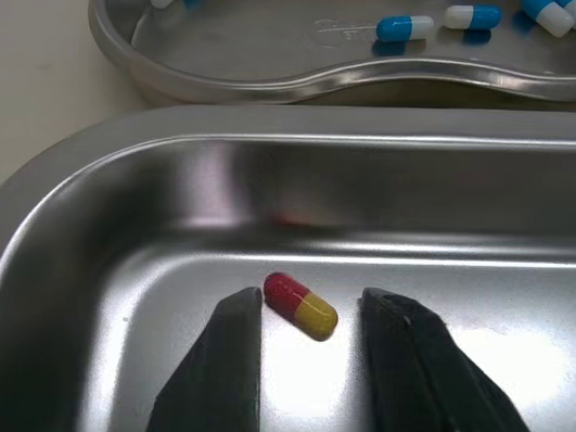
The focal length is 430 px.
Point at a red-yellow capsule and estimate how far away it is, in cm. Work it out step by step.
Position in the image: (301, 305)
Edges: (264, 281), (334, 330)
Span in pixels = √((334 − 264)² + (330 − 281)²) = 85 px
Real span ≈ 2.0 cm
Distance = focal length × real span / span in pixels = 430 × 2.0 / 85 = 10.1 cm
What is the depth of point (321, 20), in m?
0.16
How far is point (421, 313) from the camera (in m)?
0.08
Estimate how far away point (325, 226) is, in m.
0.11
